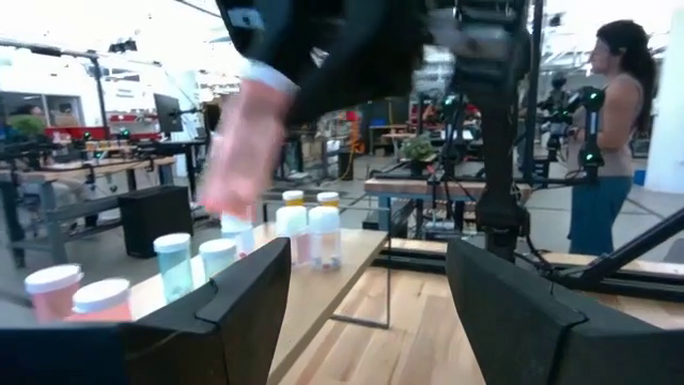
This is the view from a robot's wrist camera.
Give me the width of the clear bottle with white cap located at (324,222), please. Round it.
Best guess: 0.03m.
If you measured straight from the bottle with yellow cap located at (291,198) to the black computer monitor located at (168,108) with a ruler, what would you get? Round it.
About 4.28m apart.
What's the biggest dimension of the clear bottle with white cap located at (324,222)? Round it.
Around 0.07m long.
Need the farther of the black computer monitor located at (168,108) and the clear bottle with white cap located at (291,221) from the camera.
Looks like the black computer monitor.
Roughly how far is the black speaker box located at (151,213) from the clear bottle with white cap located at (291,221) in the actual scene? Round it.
I get 2.92m.
